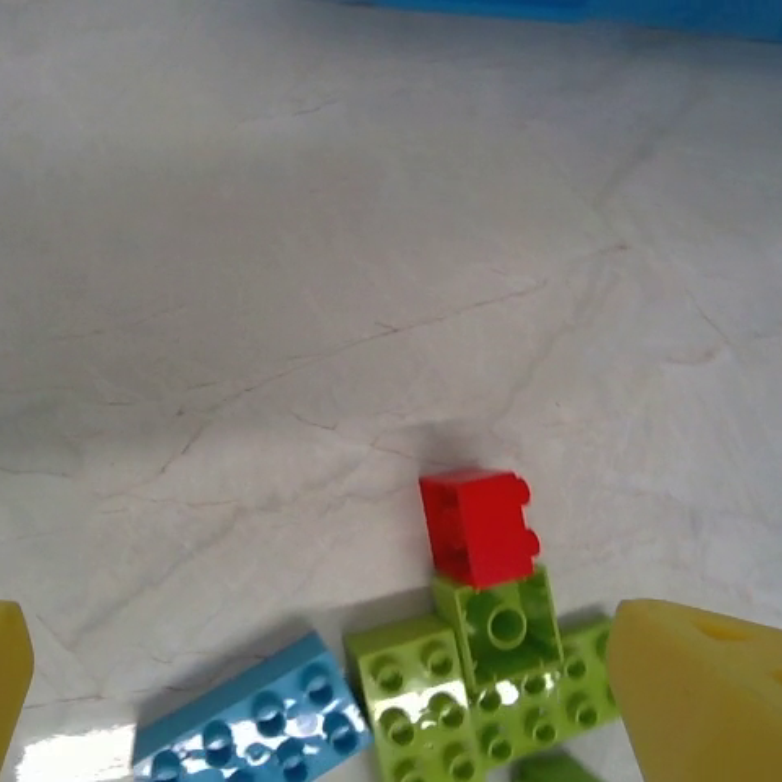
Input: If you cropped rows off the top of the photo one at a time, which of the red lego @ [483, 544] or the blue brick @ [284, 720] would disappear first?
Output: the red lego
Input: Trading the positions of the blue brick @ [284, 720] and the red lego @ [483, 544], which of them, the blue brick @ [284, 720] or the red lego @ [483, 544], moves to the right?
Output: the blue brick
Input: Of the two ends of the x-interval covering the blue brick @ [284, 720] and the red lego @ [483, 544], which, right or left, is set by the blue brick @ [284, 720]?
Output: left
